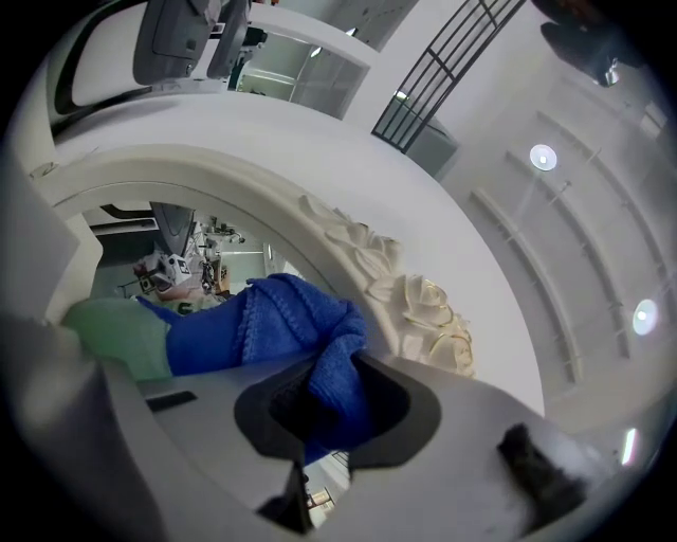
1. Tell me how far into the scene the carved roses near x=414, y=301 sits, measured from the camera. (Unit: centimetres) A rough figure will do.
12
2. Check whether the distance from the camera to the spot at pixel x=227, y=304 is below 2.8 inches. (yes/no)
No.
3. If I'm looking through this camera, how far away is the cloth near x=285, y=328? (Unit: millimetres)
101
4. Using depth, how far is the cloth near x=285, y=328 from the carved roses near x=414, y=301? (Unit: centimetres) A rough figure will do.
10
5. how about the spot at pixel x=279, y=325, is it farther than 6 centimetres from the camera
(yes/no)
Yes.
